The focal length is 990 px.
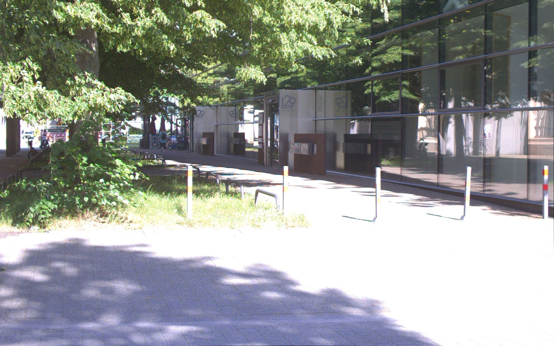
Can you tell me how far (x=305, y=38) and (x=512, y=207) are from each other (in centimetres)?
530

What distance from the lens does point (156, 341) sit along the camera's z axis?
7926 mm

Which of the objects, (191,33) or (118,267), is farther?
(191,33)

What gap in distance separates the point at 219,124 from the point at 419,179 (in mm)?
29369

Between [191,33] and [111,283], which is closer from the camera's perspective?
[111,283]

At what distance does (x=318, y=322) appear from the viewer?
357 inches

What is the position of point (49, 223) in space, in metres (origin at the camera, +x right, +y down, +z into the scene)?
(-3.40, 0.80, 14.88)

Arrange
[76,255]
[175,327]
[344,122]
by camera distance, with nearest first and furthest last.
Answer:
[175,327] → [76,255] → [344,122]

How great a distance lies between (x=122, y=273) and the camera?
36.5 feet

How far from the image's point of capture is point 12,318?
28.8 ft

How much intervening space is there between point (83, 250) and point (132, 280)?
229 centimetres

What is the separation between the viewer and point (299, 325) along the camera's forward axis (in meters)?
8.98

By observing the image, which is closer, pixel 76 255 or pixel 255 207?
pixel 76 255

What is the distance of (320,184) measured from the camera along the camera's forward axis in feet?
82.4

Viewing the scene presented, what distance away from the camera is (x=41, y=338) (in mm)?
8009

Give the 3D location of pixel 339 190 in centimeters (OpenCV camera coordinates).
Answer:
(152, 49, 2341)

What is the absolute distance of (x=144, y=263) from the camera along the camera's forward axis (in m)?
11.9

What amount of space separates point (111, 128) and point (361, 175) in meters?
16.3

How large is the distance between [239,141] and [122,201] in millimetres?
41418

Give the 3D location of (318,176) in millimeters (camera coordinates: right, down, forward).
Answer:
(1256, 192, 28660)

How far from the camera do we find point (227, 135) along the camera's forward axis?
183 ft

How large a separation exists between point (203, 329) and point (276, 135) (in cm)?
2717

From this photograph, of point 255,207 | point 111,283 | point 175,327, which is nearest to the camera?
point 175,327
